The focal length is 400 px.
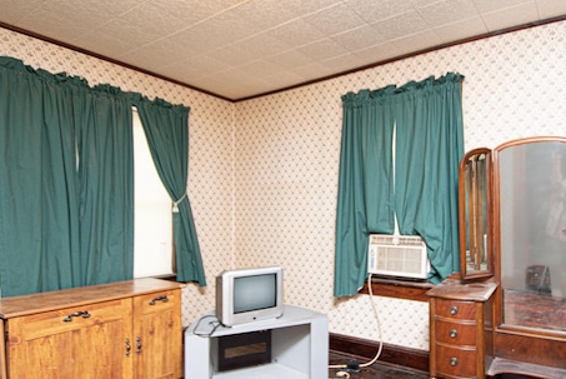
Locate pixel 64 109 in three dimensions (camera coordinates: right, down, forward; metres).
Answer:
(-1.73, -0.64, 3.18)

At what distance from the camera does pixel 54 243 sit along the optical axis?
3073 millimetres

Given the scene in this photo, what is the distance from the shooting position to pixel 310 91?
4.15 m

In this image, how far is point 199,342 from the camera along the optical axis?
103 inches

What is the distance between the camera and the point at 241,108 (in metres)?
4.76

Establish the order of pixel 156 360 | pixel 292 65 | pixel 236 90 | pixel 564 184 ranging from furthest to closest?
pixel 236 90 → pixel 292 65 → pixel 156 360 → pixel 564 184

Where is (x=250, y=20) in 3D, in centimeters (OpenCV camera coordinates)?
(-23, -121, 282)

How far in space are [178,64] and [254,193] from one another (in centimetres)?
164

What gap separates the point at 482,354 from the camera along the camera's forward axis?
2.44m

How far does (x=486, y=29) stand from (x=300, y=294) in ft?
9.65

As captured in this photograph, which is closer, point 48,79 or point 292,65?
point 48,79

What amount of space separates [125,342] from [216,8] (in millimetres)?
2389

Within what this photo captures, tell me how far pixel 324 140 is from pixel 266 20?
4.94ft

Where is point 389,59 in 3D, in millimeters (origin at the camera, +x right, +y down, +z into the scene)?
(968, -1184, 3540)

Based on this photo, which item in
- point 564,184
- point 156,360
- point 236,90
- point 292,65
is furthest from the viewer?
point 236,90

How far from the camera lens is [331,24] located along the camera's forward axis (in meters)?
2.87

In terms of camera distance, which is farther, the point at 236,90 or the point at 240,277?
the point at 236,90

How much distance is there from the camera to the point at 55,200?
310 centimetres

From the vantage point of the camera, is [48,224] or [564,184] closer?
[564,184]

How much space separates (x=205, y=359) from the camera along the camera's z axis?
8.60 ft

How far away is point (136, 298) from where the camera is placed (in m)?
2.92

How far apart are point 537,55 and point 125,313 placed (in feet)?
11.5

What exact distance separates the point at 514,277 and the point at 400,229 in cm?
93
